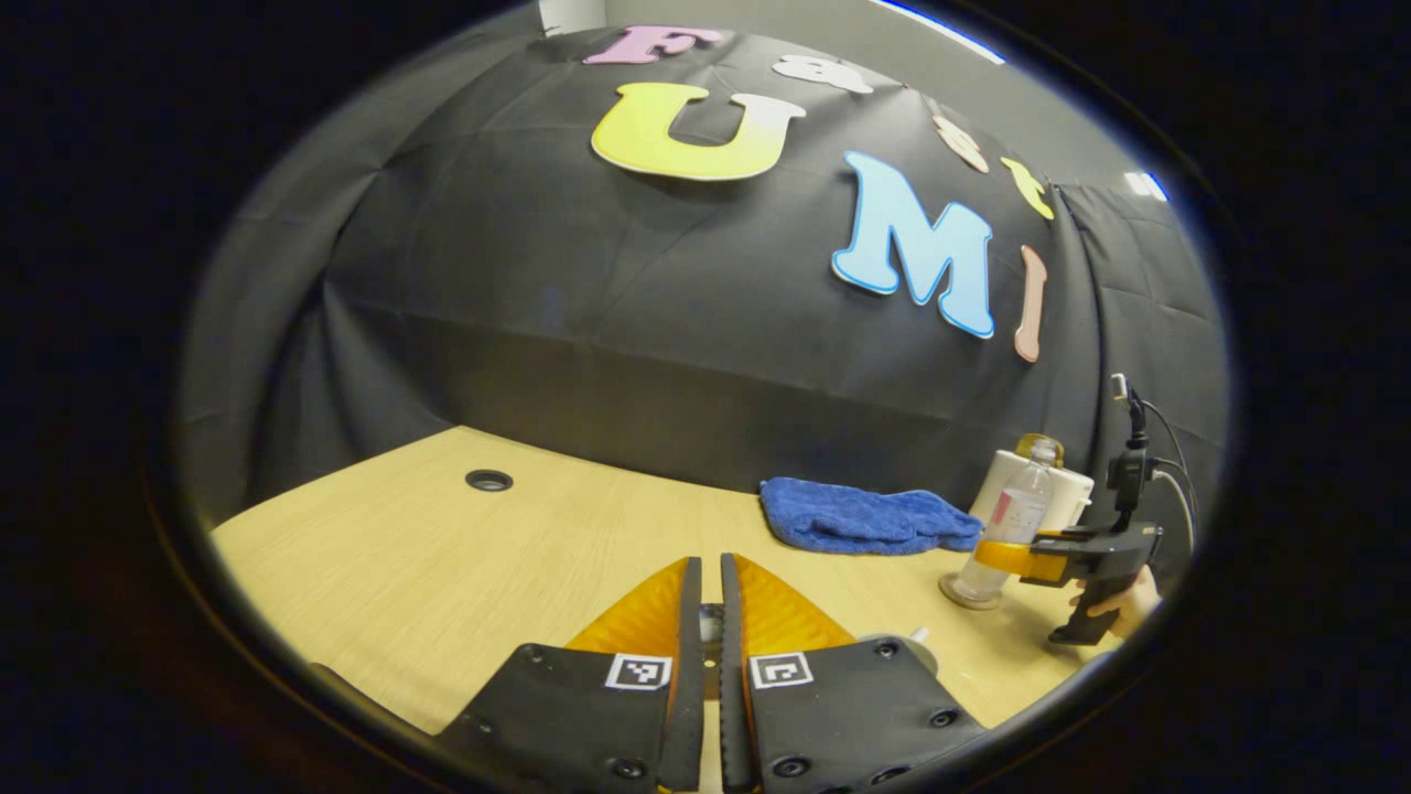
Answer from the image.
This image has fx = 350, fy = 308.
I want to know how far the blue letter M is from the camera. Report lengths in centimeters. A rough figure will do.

~44 centimetres.

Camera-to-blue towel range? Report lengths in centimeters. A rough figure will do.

~37 centimetres.

